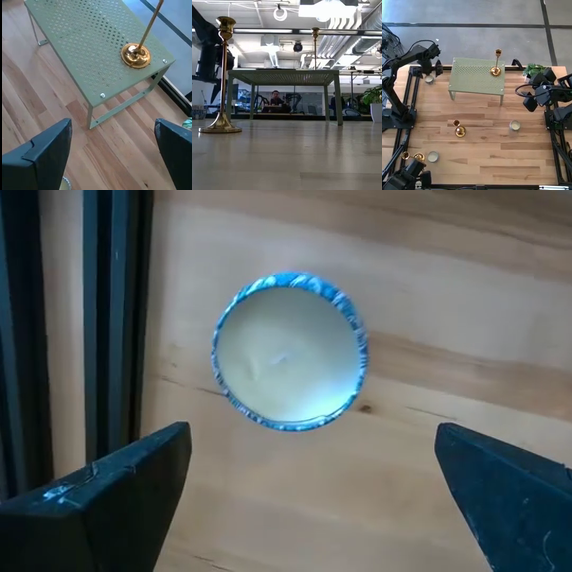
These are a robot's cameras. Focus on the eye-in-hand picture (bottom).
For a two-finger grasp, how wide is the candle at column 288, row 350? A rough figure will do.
The candle at column 288, row 350: about 6 centimeters.

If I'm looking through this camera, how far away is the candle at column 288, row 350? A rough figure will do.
About 13 centimeters from the camera.

